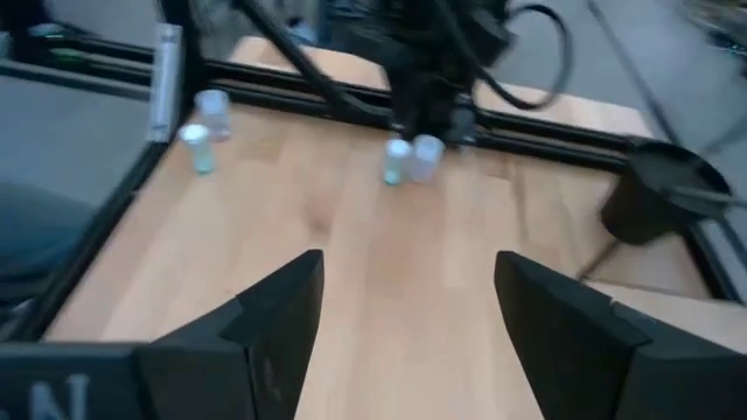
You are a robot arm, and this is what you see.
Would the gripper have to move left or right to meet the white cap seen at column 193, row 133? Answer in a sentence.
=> The side of the gripper that the white cap seen at column 193, row 133 is on is the left.
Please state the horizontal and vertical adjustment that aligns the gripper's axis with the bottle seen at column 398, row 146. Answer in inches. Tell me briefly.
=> Shift 0.8 inches to the right and 1.5 inches down.
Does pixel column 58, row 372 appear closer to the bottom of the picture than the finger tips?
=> Yes.
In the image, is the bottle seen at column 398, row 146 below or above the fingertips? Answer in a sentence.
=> In the image, the bottle seen at column 398, row 146 is above the fingertips.
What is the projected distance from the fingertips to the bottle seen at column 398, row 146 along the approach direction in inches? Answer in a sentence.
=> To be level with the bottle seen at column 398, row 146, the gripper must still advance 14.8 inches.
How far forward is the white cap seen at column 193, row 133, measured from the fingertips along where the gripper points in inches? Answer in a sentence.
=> The axial distance from the jaws to the white cap seen at column 193, row 133 is 14.0 inches.
